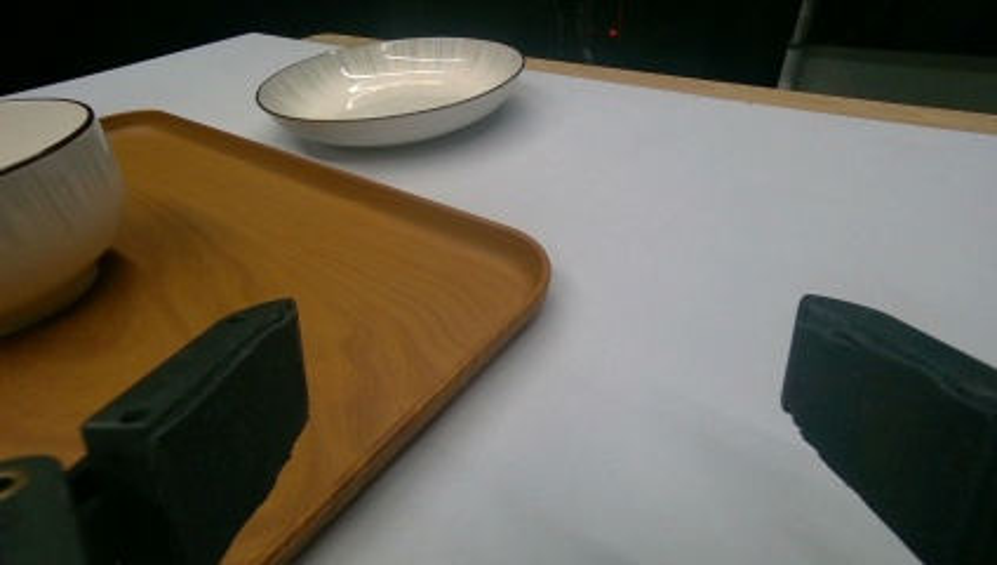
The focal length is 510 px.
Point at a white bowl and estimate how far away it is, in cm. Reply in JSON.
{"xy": [389, 92], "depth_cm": 38.9}
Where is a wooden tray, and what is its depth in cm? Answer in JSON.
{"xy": [255, 227], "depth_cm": 24.9}
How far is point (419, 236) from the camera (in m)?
0.234
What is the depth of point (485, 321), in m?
0.186
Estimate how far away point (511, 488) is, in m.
0.137
